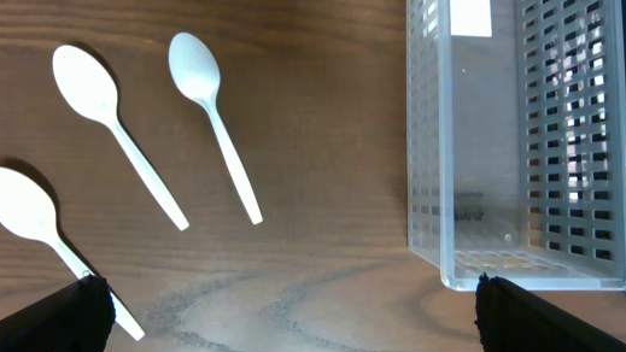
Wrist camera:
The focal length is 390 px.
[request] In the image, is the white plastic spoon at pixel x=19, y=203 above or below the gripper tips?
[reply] Above
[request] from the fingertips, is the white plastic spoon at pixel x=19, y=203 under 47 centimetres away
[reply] Yes
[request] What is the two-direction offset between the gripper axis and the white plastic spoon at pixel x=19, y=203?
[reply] Left: 20.2 centimetres, down: 8.5 centimetres
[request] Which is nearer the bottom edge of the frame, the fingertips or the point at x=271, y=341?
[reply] The point at x=271, y=341
